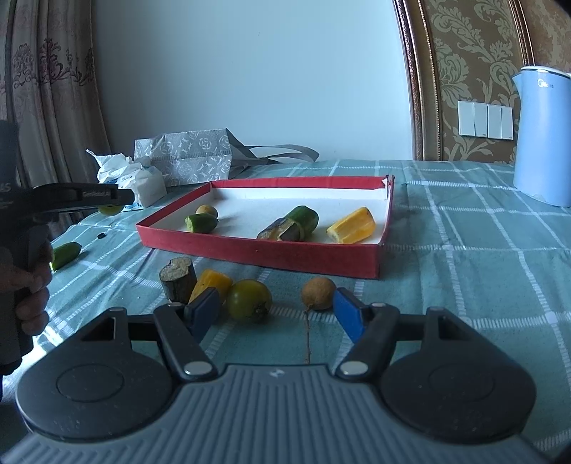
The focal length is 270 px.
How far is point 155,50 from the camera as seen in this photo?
0.79 metres

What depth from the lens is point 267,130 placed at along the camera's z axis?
0.81m

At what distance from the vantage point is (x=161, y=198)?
568mm

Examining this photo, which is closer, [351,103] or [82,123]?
[351,103]

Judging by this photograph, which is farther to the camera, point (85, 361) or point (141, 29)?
point (141, 29)

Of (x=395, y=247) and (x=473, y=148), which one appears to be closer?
(x=395, y=247)

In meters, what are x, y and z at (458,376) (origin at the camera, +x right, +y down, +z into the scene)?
(0.043, 0.035, 0.045)

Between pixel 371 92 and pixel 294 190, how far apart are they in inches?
18.04

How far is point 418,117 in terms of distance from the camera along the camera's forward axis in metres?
0.55

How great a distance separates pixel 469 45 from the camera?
412 mm

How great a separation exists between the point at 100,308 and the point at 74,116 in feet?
3.30

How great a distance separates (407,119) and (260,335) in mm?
704

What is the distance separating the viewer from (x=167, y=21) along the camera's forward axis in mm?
719

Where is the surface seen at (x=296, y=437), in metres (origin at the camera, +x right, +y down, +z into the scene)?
(0.004, 0.038, 0.037)

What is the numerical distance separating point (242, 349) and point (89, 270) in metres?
0.29

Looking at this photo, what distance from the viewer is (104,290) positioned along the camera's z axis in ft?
0.86

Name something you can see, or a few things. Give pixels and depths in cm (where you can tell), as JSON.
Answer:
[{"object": "small yellow fruit", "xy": [207, 210], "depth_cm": 36.1}, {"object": "dark cane stub", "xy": [178, 280], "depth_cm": 21.9}, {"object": "blue kettle", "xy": [542, 139]}, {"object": "brown longan", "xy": [318, 293], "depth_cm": 19.3}, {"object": "tray", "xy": [257, 253], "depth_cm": 25.3}, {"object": "green fruit", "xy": [249, 301], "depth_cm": 18.5}]

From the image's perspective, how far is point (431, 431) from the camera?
0.03 m
